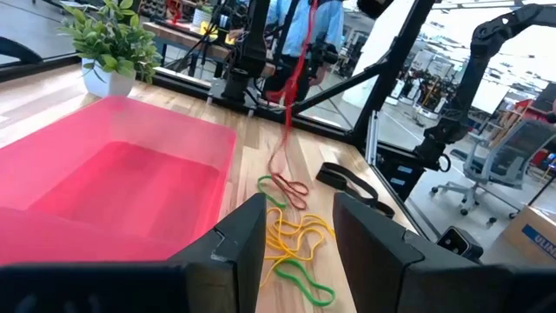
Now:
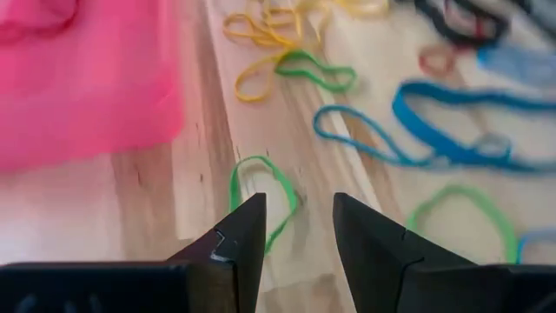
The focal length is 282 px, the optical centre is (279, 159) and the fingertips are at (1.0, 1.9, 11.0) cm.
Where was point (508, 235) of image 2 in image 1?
out of view
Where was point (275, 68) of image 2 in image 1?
[274, 267]
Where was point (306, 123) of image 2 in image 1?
out of view
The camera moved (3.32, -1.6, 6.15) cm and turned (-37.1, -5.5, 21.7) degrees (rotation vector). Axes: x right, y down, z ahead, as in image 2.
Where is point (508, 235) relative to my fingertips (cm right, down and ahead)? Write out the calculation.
In image 1: out of view, so can't triangulate
Depth ≈ 18.0 cm
Right of the camera ≈ 14.8 cm
Down from the camera ≈ 4.9 cm
Offset = (right, down, depth) - fingertips = (14.8, 4.9, 18.0) - (1.0, 1.9, 11.0) = (13.8, 3.0, 7.0) cm
Would closing now pinch that exact spot? no
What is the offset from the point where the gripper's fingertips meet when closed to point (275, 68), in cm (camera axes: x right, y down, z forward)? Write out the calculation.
In image 1: (274, 267)
Lens distortion: small
Corrected for the turn = (274, 267) rotated by (37.1, 5.5, -21.7) degrees = (306, 71)
Disparity in x = 306 - 275 = 31 px
Pixels from centre = 306 - 279 = 27 px
Depth = (focal length * move right - pixels from centre * move ahead) / disparity = (282 * 3.32 - 27 * 6.15) / 31 = (936.24 - 166.05) / 31 = 770.19 / 31 = 24.8 cm
Right of the camera = (x - centre x) * depth / focal length = (275 - 279) * 24.8 / 282 = -0.4 cm
Down from the camera = (y - centre y) * depth / focal length = (68 - 159) * 24.8 / 282 = -8.0 cm
Offset = (right, down, depth) - fingertips = (-0.4, -8.0, 24.8) - (1.0, 1.9, 11.0) = (-1.4, -9.9, 13.8) cm
Would closing now pinch that exact spot? no
